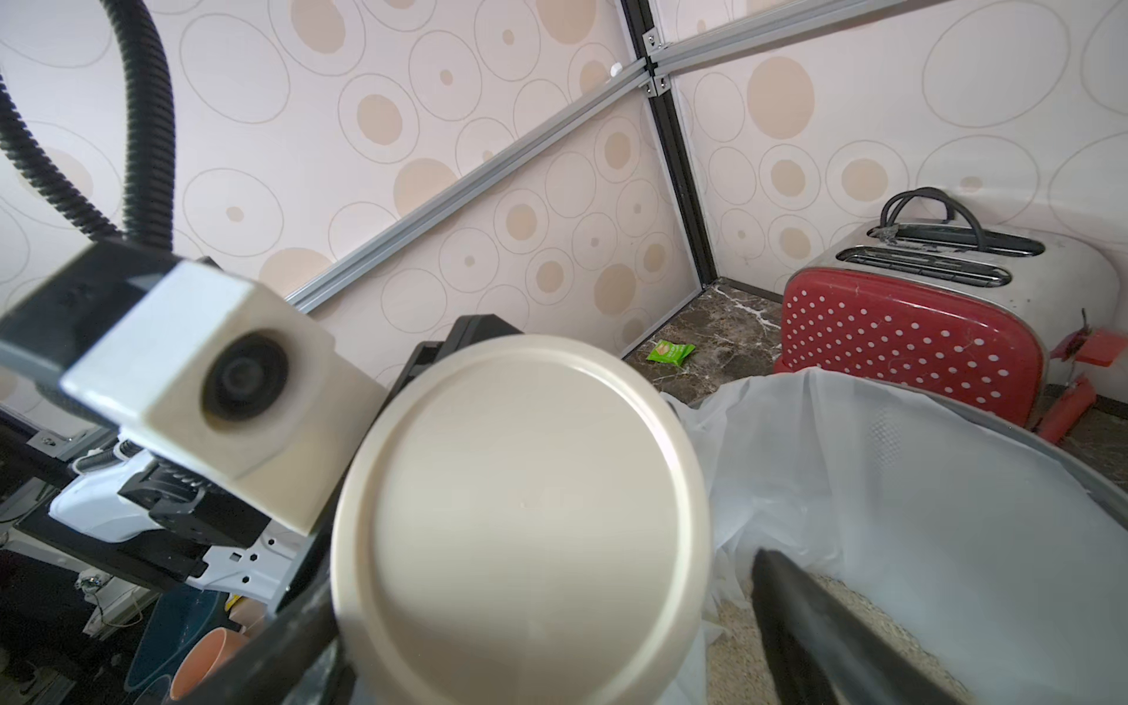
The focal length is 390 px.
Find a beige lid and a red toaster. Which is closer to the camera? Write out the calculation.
Beige lid: pixel (523, 534), depth ≈ 8.0 cm
Red toaster: pixel (914, 309), depth ≈ 39.5 cm
Comparison: 8.0 < 39.5
Closer: beige lid
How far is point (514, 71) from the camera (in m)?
0.61
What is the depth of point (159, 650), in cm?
70.6
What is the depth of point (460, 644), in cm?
7.5
